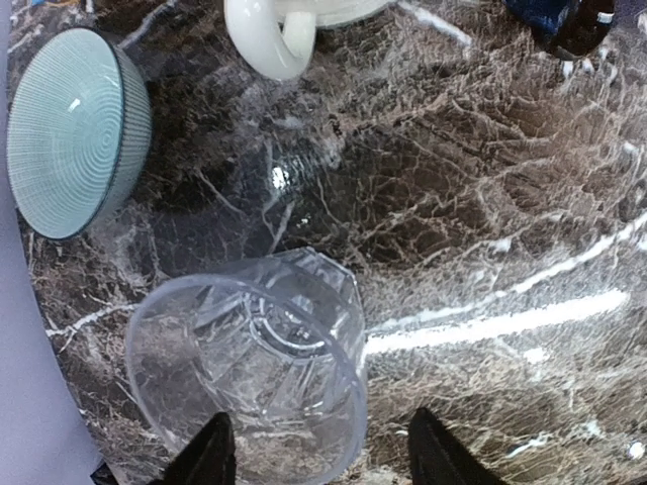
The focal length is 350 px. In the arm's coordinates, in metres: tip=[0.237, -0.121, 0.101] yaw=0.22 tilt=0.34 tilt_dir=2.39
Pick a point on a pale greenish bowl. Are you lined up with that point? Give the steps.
Pale greenish bowl: pixel (79, 118)
Spot straight below the gripper: (353, 326)
Gap right in the picture ≈ -0.155 m
Gap up in the picture ≈ 0.120 m
Picture right, in the arm's axes = (cos(yaw), sin(yaw)) = (cos(0.22), sin(0.22)) = (0.976, 0.218)
Picture up, in the arm's axes = (-sin(yaw), cos(yaw)) = (-0.218, 0.976)
Move = gap right × picture right + gap up × picture up = -0.155 × (0.976, 0.218) + 0.120 × (-0.218, 0.976) = (-0.177, 0.083) m
Target = tip + move = (0.237, -0.121) + (-0.177, 0.083) = (0.060, -0.038) m
Distance to move = √((-0.177)² + 0.083²) = 0.195 m
Lined up (within 0.02 m)? 0.195 ≥ 0.02, so no
